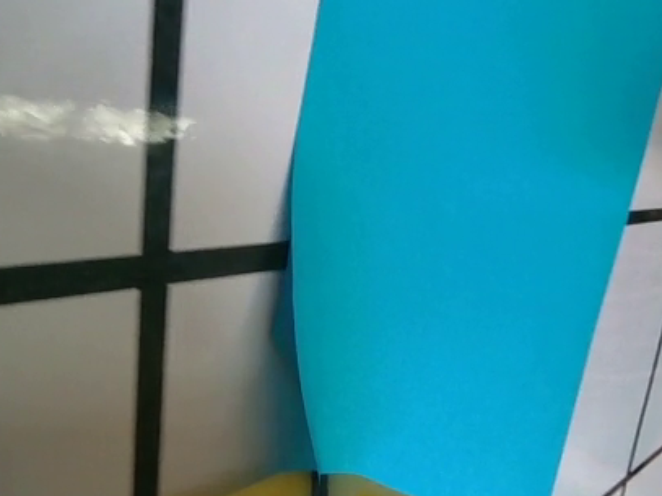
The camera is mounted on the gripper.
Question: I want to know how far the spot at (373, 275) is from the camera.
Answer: 102 millimetres

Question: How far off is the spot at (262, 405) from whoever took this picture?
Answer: 92 millimetres

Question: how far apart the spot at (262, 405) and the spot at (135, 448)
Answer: 20 millimetres

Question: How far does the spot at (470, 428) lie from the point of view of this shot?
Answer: 135 millimetres

